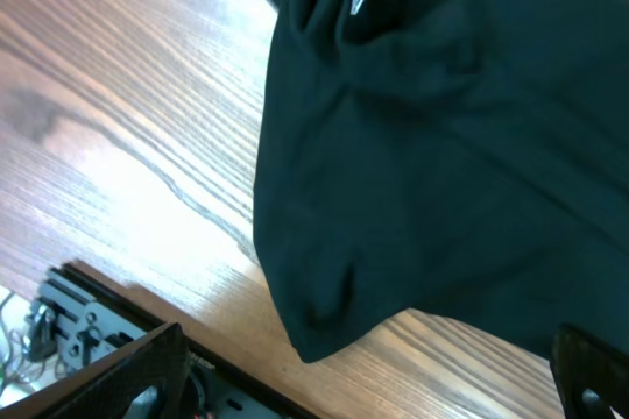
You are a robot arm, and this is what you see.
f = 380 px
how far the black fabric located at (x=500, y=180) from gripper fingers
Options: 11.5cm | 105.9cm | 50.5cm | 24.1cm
24.1cm
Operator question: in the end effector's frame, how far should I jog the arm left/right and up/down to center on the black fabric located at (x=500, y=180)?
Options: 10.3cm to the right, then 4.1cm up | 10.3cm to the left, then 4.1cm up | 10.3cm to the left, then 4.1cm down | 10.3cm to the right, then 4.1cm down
10.3cm to the right, then 4.1cm down
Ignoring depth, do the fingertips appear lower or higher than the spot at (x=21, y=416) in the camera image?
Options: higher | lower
higher
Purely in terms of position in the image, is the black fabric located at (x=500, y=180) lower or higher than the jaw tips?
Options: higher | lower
higher
